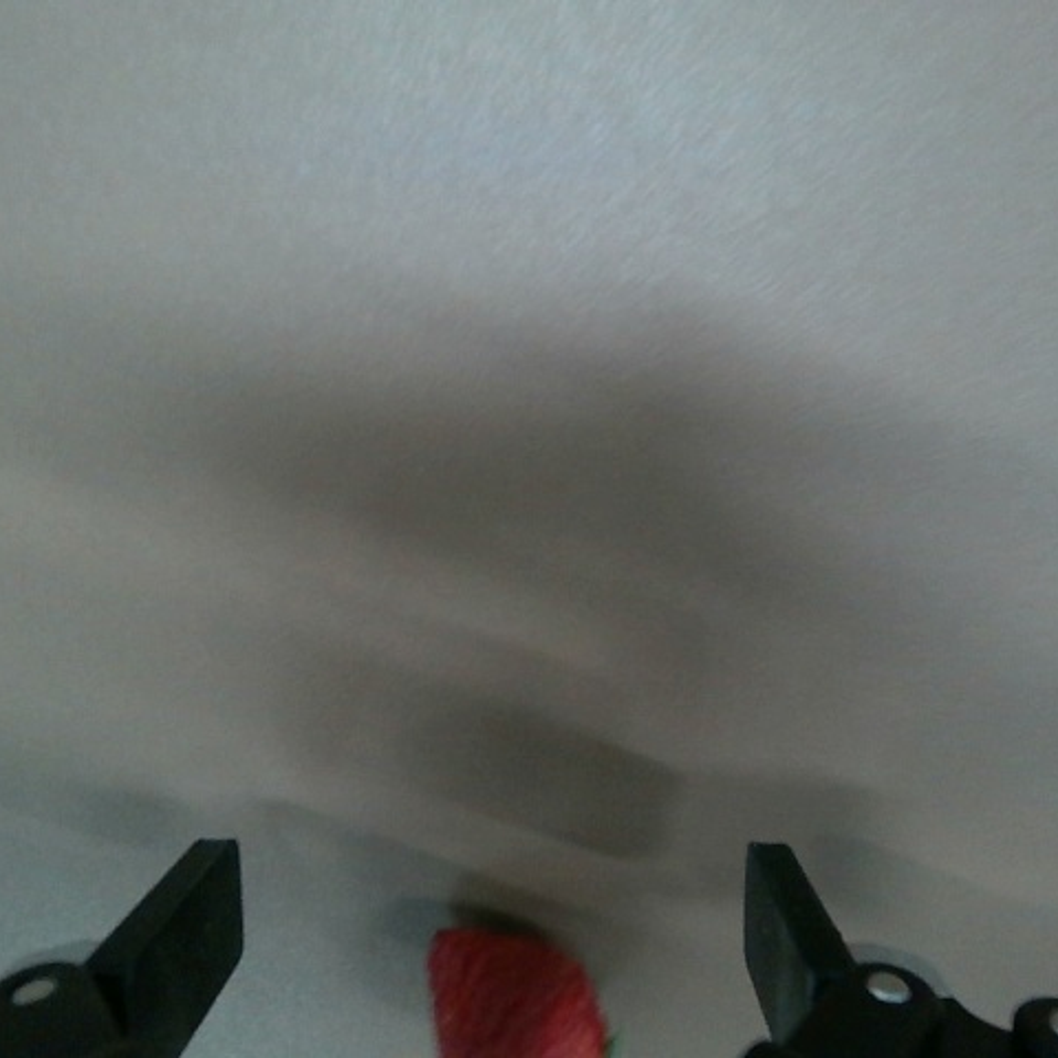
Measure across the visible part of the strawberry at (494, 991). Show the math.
Real size ≈ 3.2 cm
Edges: (430, 991), (596, 991)
Size in pixels = 596 − 430 = 166 px
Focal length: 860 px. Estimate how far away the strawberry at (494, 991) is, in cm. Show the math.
Depth = focal length × real size / size in pixels = 860 × 3.2 / 166 = 16.6 cm
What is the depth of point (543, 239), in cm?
12.8
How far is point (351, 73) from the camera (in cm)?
12.2
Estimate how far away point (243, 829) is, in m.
0.160
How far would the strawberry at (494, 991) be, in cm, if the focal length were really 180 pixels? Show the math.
Depth = focal length × real size / size in pixels = 180 × 3.2 / 166 = 3.5 cm
